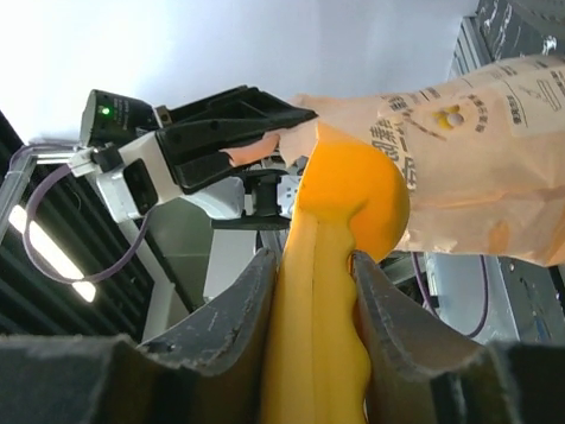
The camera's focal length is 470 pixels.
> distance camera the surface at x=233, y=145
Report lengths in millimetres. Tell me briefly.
The depth of the surface at x=233, y=145 is 394 mm.
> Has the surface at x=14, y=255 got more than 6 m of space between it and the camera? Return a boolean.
false
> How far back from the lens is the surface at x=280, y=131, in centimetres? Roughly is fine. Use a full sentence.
The distance between the lens and the surface at x=280, y=131 is 38 cm.
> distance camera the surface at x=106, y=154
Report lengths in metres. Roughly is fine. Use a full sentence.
Along the camera's viewing axis, the surface at x=106, y=154 is 0.37 m out.
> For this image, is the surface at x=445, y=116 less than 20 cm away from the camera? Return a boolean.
false
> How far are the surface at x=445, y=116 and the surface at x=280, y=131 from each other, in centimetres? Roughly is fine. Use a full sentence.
The actual distance between the surface at x=445, y=116 and the surface at x=280, y=131 is close to 14 cm.
